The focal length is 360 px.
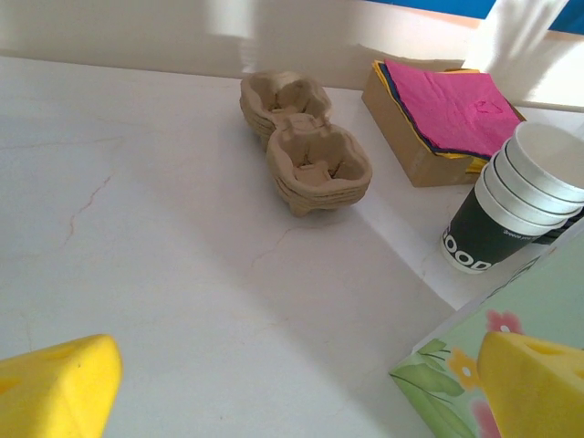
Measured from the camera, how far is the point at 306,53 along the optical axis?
58.2 centimetres

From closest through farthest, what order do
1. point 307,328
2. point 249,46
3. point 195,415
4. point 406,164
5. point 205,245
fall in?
1. point 195,415
2. point 307,328
3. point 205,245
4. point 406,164
5. point 249,46

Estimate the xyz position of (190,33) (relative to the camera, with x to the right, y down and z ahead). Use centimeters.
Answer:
(-15.2, -27.6, 53.0)

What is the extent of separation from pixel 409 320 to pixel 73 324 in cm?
30.7

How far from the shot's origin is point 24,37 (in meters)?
0.505

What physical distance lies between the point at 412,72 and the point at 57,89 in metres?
0.507

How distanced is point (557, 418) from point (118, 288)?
0.331 m

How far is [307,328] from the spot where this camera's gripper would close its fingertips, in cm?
25.1

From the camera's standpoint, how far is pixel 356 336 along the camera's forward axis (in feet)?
1.112

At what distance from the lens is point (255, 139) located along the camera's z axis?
0.486 metres

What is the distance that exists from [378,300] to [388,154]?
238mm

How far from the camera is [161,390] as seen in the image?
280 millimetres

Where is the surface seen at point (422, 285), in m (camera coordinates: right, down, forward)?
(0.141, 0.072, 0.389)

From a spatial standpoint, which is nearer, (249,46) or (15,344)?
(15,344)

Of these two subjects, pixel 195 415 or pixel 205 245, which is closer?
pixel 195 415

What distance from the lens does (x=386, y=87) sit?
1.696 ft

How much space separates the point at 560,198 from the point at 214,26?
49.1 centimetres

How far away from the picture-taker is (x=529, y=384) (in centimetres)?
7.5

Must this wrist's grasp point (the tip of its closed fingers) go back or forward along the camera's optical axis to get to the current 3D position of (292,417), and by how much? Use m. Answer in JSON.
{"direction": "forward", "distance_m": 0.193}

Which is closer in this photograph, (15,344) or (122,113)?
(15,344)

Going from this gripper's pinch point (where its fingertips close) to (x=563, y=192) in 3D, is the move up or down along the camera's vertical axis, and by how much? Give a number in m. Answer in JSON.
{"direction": "up", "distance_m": 0.056}

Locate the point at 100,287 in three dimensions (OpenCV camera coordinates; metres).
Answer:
(-0.173, 0.063, 0.321)

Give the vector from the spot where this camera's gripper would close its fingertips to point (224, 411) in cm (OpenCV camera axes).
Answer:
(-5.5, 11.7, 18.6)

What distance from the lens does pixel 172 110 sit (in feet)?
1.612

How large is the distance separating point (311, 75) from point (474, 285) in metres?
0.421

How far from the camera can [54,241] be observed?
341mm

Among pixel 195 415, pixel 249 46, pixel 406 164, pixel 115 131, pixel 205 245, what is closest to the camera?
pixel 195 415
